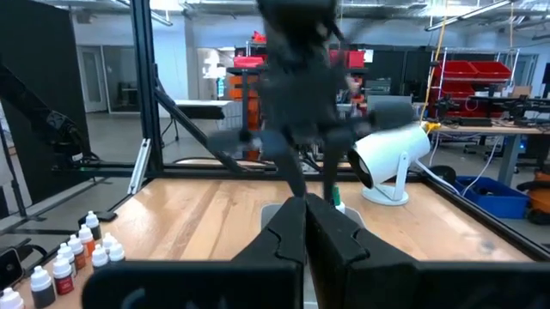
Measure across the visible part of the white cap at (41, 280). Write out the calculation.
Actual span ≈ 2.6 cm
Edge pixels: (41, 267), (41, 290)
Span in pixels = 290 - 267 = 23 px
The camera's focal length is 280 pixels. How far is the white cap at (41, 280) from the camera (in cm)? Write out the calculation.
Distance from the camera = focal length · actual span / span in pixels = 280 · 2.6 / 23 = 31.7 cm
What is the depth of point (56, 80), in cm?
229.5
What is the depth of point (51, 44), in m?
2.237
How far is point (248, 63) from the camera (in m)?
2.554
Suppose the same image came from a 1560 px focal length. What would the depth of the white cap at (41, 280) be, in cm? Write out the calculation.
Distance from the camera = focal length · actual span / span in pixels = 1560 · 2.6 / 23 = 176.3 cm
